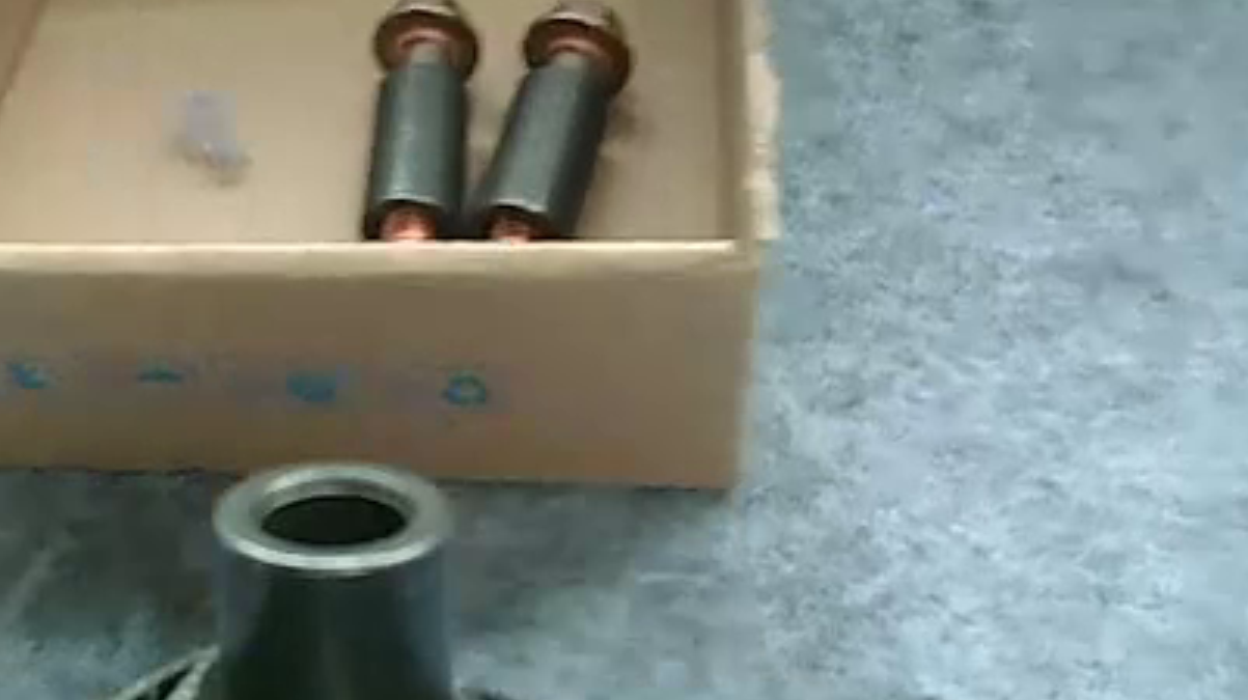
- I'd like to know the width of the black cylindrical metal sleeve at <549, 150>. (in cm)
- 1.6 cm.
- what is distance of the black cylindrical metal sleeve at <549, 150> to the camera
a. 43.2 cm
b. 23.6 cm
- b. 23.6 cm
